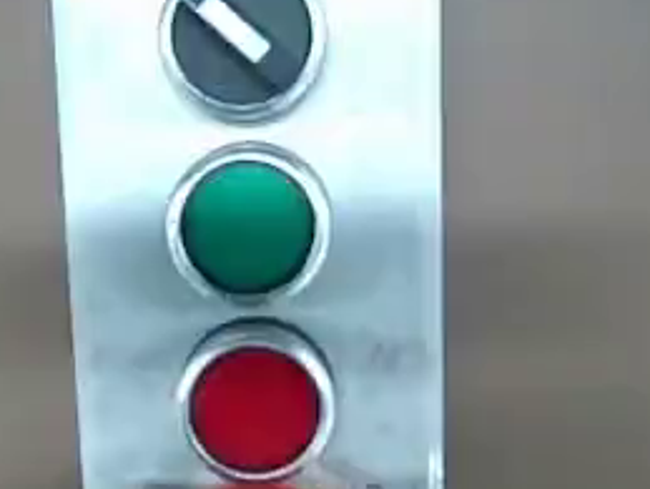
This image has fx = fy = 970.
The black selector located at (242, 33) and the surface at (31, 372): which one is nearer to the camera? Measured from the camera, the closer of the black selector located at (242, 33) and the surface at (31, 372) is the black selector located at (242, 33).
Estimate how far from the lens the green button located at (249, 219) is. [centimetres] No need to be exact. The photo places the green button located at (249, 219) at a depth of 17 centimetres.
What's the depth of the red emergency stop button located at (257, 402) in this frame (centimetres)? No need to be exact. The z-distance from the camera to the red emergency stop button located at (257, 402) is 17 centimetres.
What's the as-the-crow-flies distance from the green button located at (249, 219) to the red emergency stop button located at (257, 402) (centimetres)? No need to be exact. In the real scene, the green button located at (249, 219) and the red emergency stop button located at (257, 402) are separated by 3 centimetres, point to point.
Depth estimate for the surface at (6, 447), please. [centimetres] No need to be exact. Judging by eye, the surface at (6, 447) is 25 centimetres from the camera.
